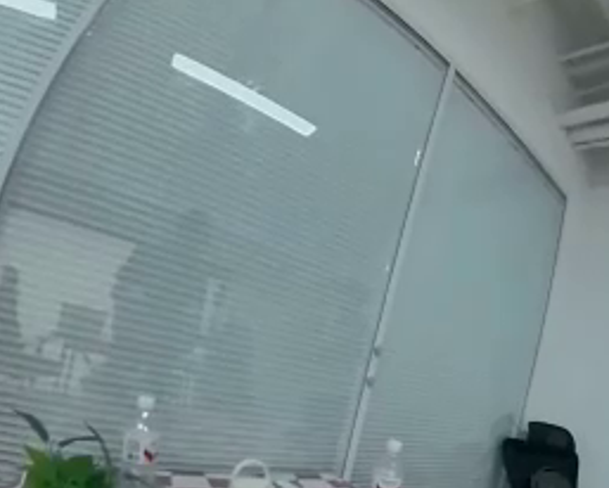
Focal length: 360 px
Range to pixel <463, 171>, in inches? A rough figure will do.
56 in or so.

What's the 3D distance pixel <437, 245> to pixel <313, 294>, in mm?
approx 547 mm

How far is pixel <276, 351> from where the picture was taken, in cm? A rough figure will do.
That's 101 cm.

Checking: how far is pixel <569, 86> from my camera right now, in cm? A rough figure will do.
Pixel <569, 86> sits about 197 cm away.

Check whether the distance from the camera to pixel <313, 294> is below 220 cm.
yes

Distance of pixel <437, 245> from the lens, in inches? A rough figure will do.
Approximately 52 in.

